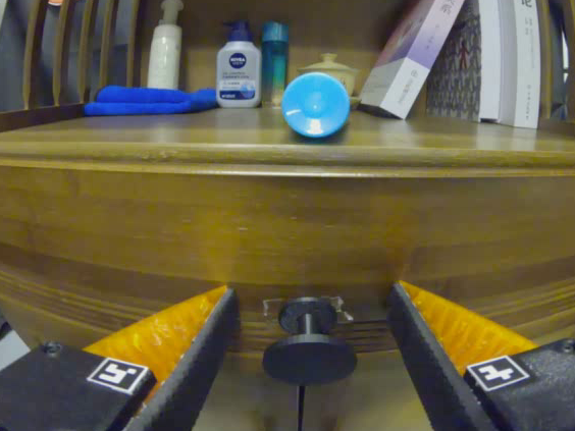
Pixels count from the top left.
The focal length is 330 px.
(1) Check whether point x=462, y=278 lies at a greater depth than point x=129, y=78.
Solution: no
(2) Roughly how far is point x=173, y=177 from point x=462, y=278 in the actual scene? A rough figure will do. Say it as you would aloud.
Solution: fourteen centimetres
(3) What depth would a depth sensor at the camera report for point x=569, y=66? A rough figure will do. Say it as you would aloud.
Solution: twenty centimetres
